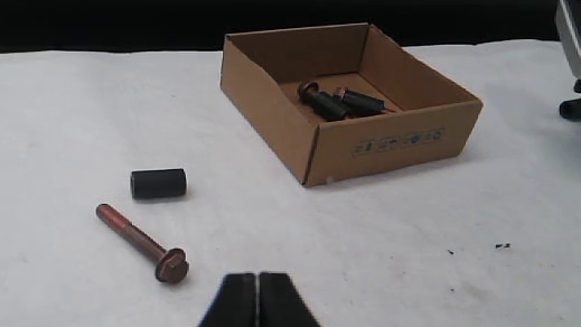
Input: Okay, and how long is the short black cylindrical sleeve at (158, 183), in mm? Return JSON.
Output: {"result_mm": 34}
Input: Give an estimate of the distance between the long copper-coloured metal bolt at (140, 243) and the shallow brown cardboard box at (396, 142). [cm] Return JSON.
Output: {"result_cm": 19.8}
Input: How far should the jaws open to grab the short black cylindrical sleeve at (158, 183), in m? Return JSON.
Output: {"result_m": 0.018}
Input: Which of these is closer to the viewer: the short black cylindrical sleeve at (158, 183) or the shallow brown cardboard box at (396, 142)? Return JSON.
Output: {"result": "short black cylindrical sleeve"}
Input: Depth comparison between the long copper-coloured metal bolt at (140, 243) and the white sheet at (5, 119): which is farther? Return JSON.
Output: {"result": "white sheet"}
